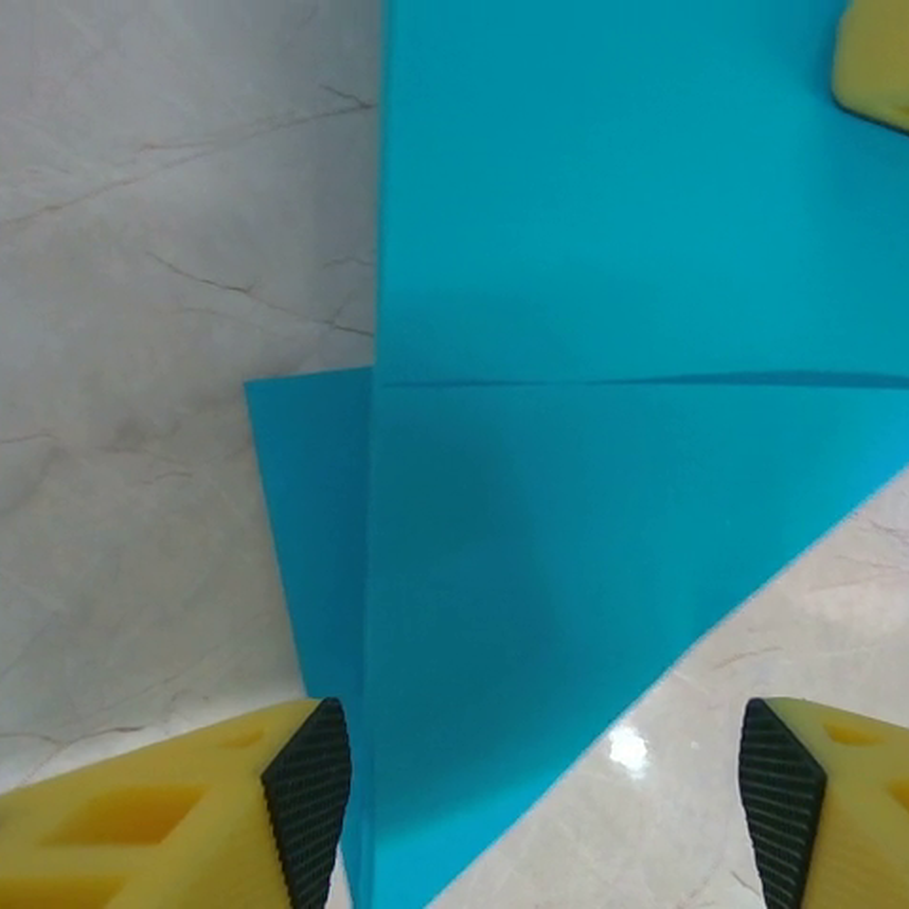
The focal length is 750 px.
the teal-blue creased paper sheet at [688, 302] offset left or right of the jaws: Right: 2.4 cm
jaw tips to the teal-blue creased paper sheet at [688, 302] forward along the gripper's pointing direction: 5.1 cm
